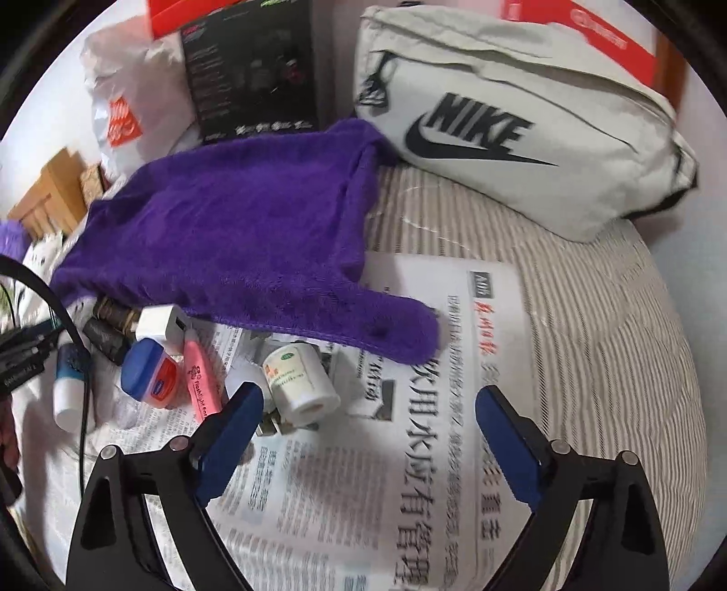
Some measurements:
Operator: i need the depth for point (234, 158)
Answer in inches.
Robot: 10.5in
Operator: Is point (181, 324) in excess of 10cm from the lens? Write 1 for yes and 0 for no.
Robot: 1
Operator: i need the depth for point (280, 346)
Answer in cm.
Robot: 15.7cm
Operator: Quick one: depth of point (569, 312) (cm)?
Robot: 16.9cm
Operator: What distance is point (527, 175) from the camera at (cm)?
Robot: 19.4cm
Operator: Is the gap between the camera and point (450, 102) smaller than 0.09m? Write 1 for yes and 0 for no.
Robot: 0
